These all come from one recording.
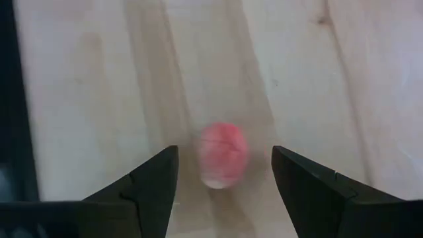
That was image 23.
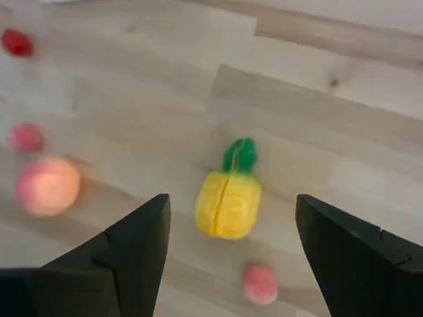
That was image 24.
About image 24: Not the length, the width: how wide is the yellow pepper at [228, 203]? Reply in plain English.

Around 4.3cm, I'd say.

